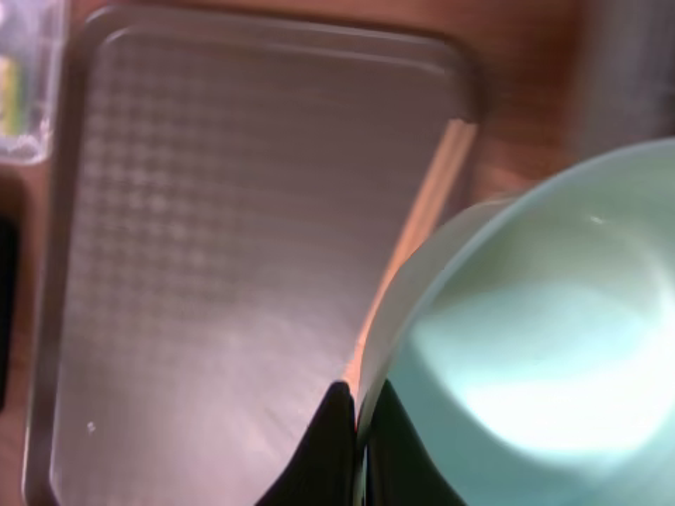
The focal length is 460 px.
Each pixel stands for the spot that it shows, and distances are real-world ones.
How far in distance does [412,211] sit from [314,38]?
0.450ft

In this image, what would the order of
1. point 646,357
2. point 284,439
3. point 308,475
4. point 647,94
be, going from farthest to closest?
1. point 284,439
2. point 647,94
3. point 646,357
4. point 308,475

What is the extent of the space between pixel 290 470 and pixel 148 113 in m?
0.329

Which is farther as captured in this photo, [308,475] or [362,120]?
[362,120]

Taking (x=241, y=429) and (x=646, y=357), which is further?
(x=241, y=429)

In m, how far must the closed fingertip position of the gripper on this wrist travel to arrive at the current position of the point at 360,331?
0.232

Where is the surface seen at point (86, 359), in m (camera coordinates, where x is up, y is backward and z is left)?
(-0.082, -0.356, 0.193)

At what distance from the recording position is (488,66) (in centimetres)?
30.2

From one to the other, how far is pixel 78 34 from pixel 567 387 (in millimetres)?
380

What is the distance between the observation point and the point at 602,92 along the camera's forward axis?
0.953ft

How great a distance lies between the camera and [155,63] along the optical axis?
33.0cm

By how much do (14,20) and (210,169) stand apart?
0.174 metres

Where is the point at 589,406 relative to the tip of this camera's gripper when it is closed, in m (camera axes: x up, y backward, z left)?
(-0.013, -0.043, -0.075)

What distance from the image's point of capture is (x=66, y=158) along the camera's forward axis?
1.125 ft

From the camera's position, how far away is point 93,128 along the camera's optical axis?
0.341 meters

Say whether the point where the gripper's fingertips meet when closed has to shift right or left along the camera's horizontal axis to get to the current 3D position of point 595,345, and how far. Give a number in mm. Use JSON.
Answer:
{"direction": "right", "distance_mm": 77}

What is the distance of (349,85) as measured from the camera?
314 mm

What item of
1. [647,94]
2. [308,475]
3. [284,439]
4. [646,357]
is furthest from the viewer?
[284,439]

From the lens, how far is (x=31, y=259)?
353 mm

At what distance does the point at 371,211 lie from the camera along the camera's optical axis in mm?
318

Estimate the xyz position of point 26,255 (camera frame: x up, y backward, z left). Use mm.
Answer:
(-2, -353, 238)

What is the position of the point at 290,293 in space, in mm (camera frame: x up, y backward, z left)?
(-29, -330, 34)

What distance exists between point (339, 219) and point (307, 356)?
10.1cm

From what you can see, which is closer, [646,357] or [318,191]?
[646,357]

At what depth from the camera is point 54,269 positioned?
1.150 feet

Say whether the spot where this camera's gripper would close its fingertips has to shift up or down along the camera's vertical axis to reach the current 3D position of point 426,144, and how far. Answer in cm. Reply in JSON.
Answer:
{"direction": "up", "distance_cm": 10.9}

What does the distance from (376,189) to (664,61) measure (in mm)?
201
